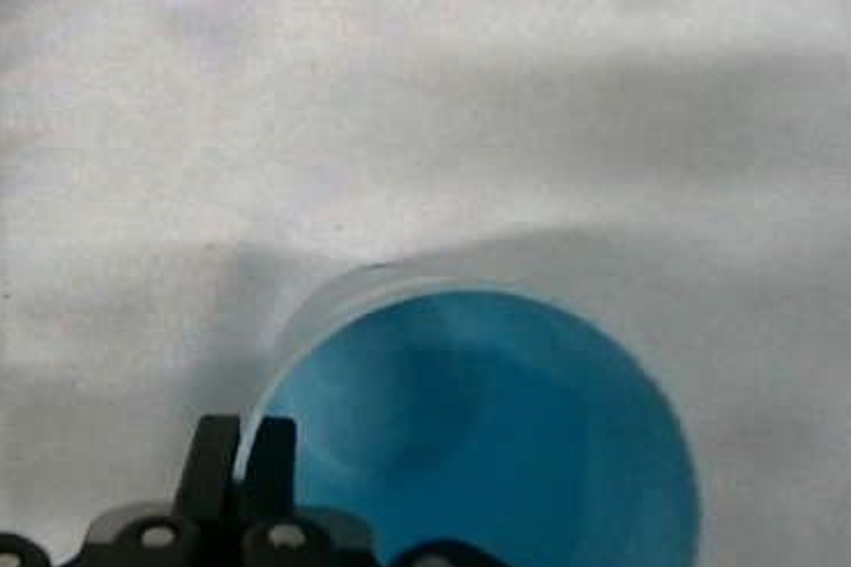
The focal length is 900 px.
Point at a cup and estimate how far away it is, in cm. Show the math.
Position in the image: (501, 473)
Endpoints: (288, 374), (698, 508)
Size in the image = sqrt((698 - 288)^2 + (508 - 374)^2) = 431 px
Real size: about 9.5 cm
Distance from the camera = focal length * real size / size in the image = 900 * 9.5 / 431 = 19.8 cm
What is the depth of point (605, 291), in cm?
21.8
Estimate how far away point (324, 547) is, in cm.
11.7
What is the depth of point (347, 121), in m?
0.215
